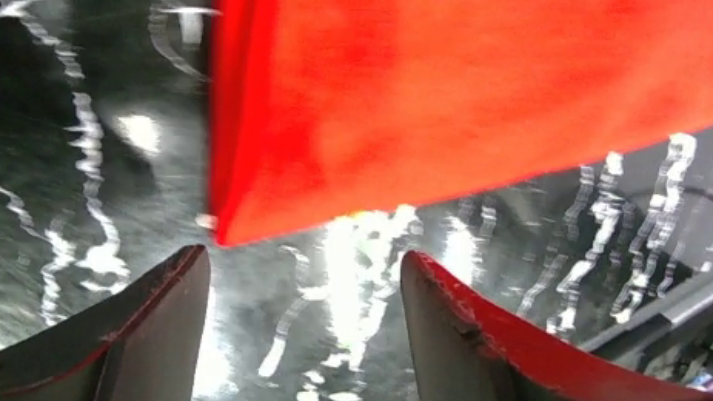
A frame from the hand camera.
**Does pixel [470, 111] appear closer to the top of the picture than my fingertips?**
yes

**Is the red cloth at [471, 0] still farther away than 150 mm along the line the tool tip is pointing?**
no

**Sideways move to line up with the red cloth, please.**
47 mm right

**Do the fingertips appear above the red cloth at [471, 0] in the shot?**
no

